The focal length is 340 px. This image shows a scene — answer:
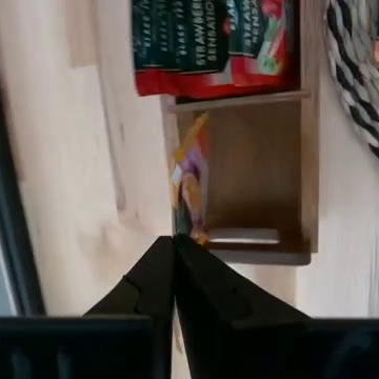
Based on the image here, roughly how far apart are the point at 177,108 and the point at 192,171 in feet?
0.12

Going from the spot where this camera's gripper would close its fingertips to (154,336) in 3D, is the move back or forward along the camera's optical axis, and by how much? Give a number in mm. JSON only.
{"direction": "back", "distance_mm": 75}

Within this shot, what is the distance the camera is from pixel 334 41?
0.20 metres

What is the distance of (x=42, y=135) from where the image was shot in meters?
0.27

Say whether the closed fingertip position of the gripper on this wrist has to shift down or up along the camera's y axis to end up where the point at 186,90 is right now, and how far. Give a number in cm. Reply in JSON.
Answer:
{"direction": "up", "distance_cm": 6.8}

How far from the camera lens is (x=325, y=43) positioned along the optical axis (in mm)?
201

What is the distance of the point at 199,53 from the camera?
163mm

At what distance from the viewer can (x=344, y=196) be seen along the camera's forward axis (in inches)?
8.69

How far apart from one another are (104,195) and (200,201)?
3.92 inches

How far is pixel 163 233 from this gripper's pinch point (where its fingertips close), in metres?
0.15

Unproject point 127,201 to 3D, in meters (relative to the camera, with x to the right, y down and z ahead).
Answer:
(-0.048, 0.009, 0.261)

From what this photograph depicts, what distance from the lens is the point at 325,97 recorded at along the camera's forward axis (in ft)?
0.69

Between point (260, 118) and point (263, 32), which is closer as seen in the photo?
point (263, 32)

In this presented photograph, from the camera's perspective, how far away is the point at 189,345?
0.280 ft

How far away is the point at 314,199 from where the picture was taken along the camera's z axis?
181mm

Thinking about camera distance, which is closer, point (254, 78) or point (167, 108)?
point (254, 78)

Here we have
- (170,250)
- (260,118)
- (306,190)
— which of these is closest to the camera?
(170,250)

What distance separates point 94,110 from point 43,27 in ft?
0.24

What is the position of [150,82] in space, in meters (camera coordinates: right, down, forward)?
(-0.019, -0.051, 0.163)

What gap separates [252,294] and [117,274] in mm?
230

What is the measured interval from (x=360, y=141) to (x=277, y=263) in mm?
91

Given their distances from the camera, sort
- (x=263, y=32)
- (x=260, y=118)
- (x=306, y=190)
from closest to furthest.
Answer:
1. (x=263, y=32)
2. (x=306, y=190)
3. (x=260, y=118)

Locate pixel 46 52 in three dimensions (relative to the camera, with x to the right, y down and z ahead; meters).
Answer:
(-0.107, -0.104, 0.245)

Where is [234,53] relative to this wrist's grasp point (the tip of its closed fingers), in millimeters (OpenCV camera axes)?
(23, -78, 38)

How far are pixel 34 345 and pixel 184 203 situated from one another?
15.5 centimetres

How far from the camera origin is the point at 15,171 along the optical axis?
27.9 centimetres

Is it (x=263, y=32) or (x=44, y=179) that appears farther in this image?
(x=44, y=179)
